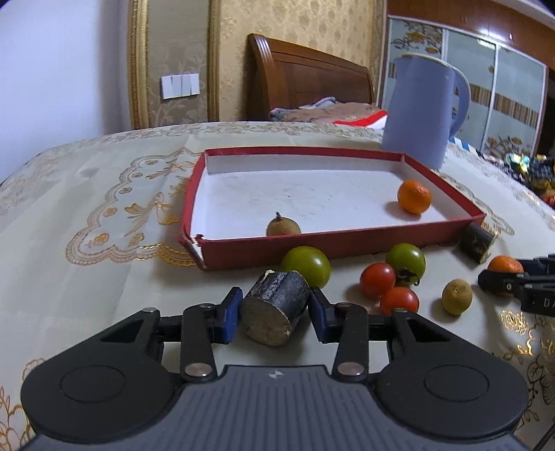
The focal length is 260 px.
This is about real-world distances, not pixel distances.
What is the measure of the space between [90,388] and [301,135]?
1.871 feet

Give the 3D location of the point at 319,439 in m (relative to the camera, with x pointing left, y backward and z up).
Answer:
(-0.009, -0.038, -0.041)

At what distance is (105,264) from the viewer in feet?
0.620

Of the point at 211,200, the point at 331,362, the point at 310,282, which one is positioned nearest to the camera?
the point at 331,362

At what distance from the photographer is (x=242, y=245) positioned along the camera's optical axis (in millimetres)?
177

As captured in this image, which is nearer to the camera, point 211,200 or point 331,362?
point 331,362

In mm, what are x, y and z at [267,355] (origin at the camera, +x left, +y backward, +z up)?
(4, -139, -72)

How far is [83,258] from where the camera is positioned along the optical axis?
19.0 cm

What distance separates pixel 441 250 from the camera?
0.761ft

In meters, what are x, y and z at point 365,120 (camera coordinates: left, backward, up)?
(-0.552, -1.421, 0.673)

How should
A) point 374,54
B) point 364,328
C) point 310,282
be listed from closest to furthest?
point 364,328
point 310,282
point 374,54

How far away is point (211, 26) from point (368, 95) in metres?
1.982

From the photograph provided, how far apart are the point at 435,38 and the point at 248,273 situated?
157.07 inches

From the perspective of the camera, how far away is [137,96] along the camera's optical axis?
71.9cm

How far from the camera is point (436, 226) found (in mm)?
214

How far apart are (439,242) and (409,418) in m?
0.247

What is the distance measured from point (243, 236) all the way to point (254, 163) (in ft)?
0.478

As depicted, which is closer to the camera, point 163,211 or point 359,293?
point 359,293

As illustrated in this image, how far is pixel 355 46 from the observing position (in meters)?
1.947

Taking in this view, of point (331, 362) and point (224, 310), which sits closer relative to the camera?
point (224, 310)

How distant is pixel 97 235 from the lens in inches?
8.66

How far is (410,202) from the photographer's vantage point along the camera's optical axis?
27.3 centimetres

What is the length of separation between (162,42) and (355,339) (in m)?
1.041
